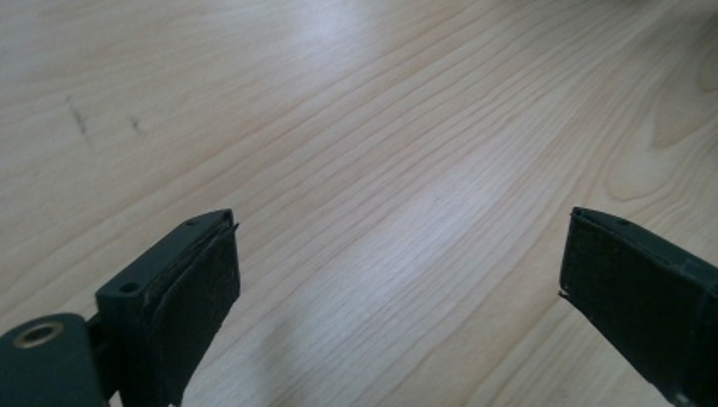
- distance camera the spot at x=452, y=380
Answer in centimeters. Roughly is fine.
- 13 centimeters
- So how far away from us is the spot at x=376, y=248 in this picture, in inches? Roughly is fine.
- 6 inches
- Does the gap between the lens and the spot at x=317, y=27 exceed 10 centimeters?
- yes
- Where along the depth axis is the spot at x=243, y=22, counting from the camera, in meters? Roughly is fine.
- 0.22 meters
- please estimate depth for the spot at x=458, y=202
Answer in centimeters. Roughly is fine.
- 16 centimeters
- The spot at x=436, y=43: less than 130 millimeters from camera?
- no
